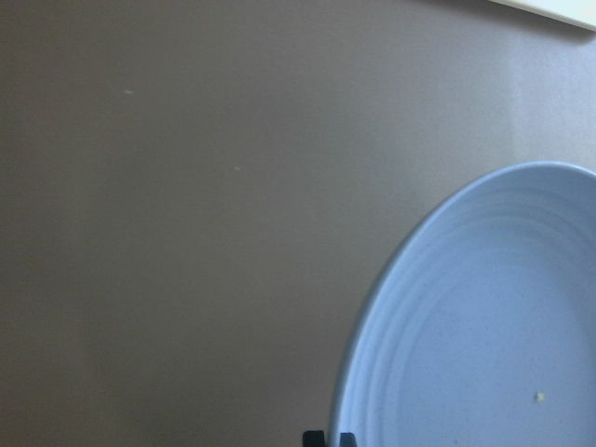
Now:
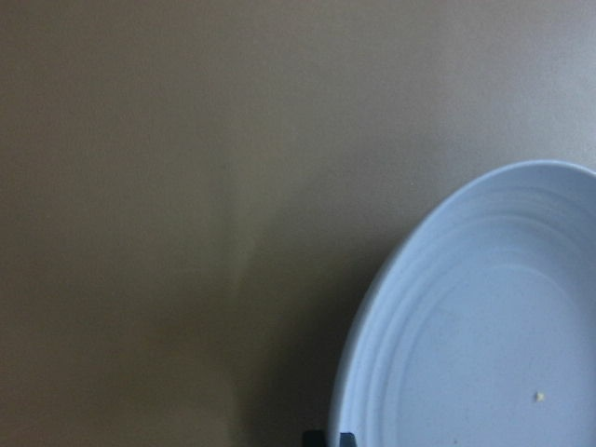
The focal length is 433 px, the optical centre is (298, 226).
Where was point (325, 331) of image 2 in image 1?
hidden
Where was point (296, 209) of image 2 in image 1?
hidden
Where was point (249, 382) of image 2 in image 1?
hidden
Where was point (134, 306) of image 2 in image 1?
hidden
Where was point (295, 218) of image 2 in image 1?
hidden
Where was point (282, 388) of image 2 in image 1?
hidden
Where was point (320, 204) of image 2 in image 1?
hidden
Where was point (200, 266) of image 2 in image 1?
hidden
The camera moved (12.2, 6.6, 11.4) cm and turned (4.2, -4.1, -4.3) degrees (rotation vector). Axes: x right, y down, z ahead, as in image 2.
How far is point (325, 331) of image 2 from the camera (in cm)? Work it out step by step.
In image 1: hidden, so can't triangulate
Depth ≈ 19.2 cm
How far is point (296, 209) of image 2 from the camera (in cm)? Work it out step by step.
In image 1: hidden, so can't triangulate
Depth ≈ 19.2 cm
